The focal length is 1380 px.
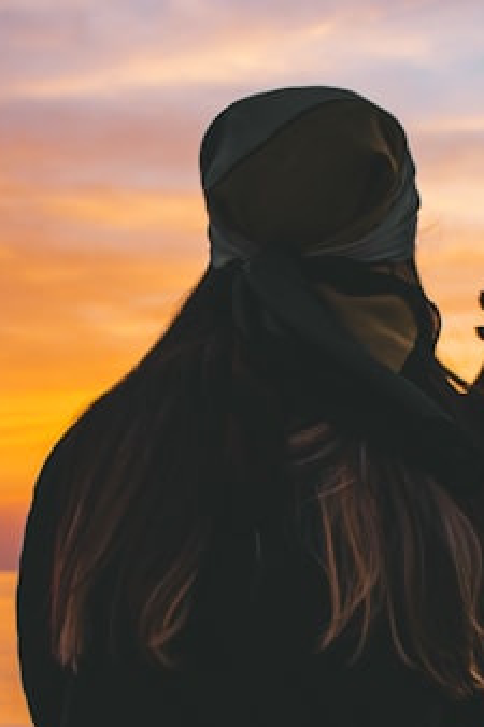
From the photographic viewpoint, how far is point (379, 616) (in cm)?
212

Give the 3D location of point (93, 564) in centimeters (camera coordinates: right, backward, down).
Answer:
(-24, -224, 33)

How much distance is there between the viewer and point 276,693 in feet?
6.86

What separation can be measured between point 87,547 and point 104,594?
9 cm

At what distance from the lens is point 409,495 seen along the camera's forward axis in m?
2.21

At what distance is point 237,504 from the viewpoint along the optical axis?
2157mm

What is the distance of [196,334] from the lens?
2438mm

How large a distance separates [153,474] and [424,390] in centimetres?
51

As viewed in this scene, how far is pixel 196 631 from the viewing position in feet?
7.02

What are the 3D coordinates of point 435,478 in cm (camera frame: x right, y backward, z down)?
(32, -226, 19)

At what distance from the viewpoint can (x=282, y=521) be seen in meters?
2.17

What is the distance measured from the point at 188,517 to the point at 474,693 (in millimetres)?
578

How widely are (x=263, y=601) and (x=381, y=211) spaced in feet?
2.41

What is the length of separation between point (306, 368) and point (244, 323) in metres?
0.15

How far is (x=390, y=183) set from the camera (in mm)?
2434

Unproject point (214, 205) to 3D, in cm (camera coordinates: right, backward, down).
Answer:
(-5, -249, -28)

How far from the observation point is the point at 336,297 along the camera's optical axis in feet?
7.87

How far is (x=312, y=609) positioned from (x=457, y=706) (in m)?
0.35
